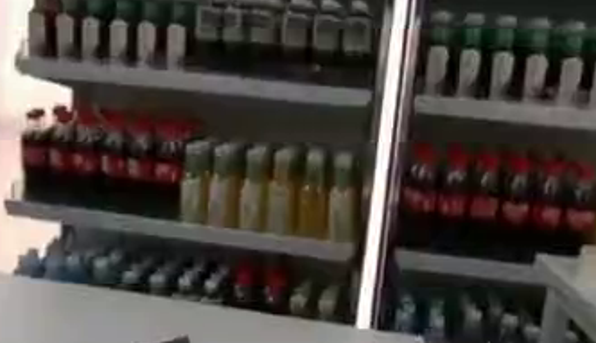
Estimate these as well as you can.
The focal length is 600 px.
(1) Depth reading at pixel (237,24)?
(A) 6.4 m
(B) 2.4 m
(C) 3.9 m
(D) 1.4 m
Solution: D
(2) Estimate how far from the lens pixel (69,139) is.
(A) 1.5 m
(B) 0.9 m
Solution: A
(3) pixel (403,133) further from lens than pixel (435,302)
(A) Yes
(B) No
Solution: B
(4) I'm checking: pixel (320,250) further than 3 m from the camera?
(A) Yes
(B) No
Solution: B
(5) depth from camera for pixel (87,184)
(A) 0.9 m
(B) 0.5 m
(C) 2.6 m
(D) 1.5 m
Solution: D
